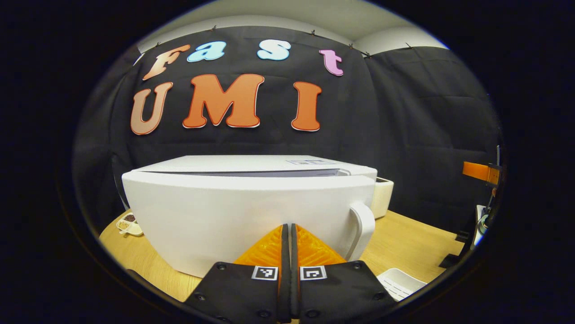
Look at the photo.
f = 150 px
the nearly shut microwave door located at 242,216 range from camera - 133 mm
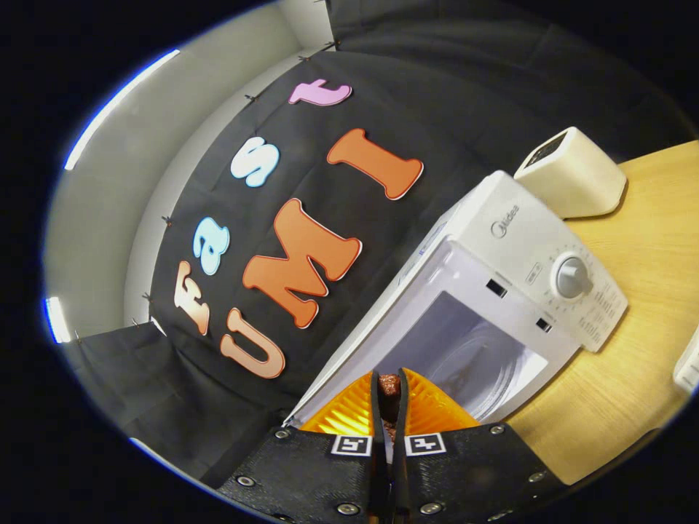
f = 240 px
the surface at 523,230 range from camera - 148 mm
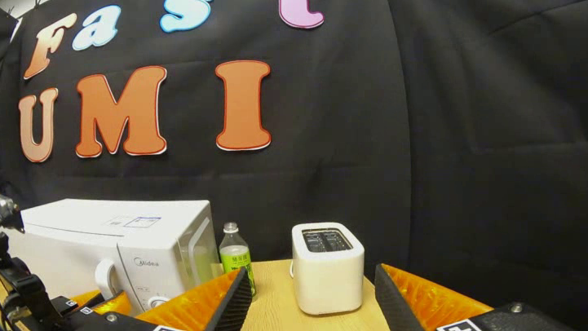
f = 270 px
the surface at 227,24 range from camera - 754 mm
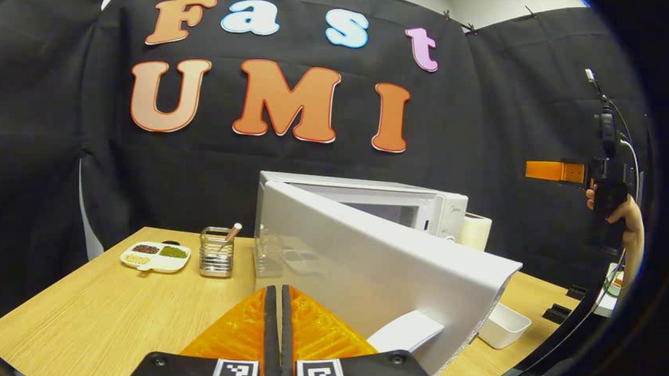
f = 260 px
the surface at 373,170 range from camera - 963 mm
